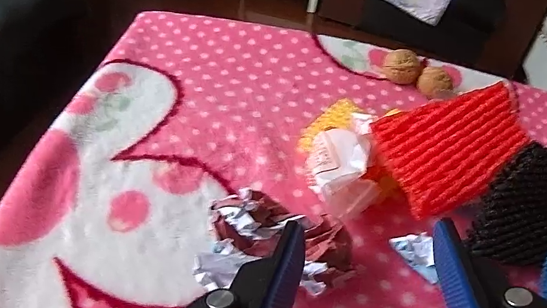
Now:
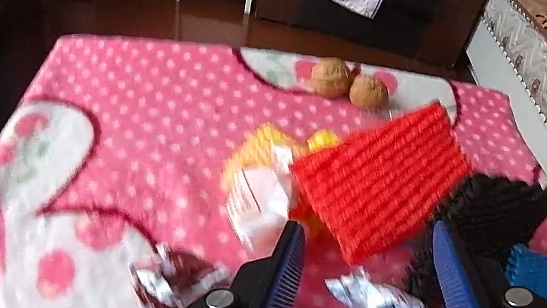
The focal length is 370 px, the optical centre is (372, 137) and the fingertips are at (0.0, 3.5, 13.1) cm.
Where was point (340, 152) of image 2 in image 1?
[416, 117]
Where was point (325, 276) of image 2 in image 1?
[389, 235]
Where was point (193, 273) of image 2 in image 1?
[272, 215]
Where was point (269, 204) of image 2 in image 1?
[349, 161]
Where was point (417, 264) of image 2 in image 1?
[478, 226]
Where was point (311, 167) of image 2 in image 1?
[389, 128]
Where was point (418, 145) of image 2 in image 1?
[484, 118]
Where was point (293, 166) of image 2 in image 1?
[374, 126]
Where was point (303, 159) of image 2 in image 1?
[383, 121]
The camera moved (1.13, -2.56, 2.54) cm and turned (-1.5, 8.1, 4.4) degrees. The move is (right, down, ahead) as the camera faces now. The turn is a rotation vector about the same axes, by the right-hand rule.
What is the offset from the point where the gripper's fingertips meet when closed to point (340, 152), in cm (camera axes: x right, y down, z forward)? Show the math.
Same point in image 1: (416, 117)
Lens distortion: small
With the camera's turn undone = (416, 117) rotated by (1.5, -8.1, -4.4) degrees = (362, 106)
Disparity in y = 106 - 152 = -46 px
Pixels from centre = 106 - 137 = -31 px
Depth = (focal length · move down - pixels from centre · move ahead) / disparity = (370 · (-2.56) - (-31) · 2.54) / (-46) = (-947.2 - (-78.74)) / (-46) = -868.46 / (-46) = 18.9 cm
Right of the camera = (x - centre x) · depth / focal length = (340 - 372) · 18.9 / 370 = -1.6 cm
Down from the camera = (y - centre y) · depth / focal length = (152 - 137) · 18.9 / 370 = 0.8 cm
From the fingertips = (right, down, depth) - fingertips = (-1.6, 0.8, 18.9) - (0.0, 3.5, 13.1) = (-1.6, -2.7, 5.8) cm
Would the fingertips close on that exact spot? no
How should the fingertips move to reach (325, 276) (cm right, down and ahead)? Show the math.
Same point in image 1: (389, 235)
Lens distortion: too large to triangulate
Depth ≈ 21.4 cm
Right of the camera ≈ -2.9 cm
Down from the camera ≈ 8.5 cm
From the fingertips = (right, down, depth) - fingertips = (-2.9, 8.5, 21.4) - (0.0, 3.5, 13.1) = (-2.9, 5.0, 8.3) cm
Would the fingertips close on that exact spot? no
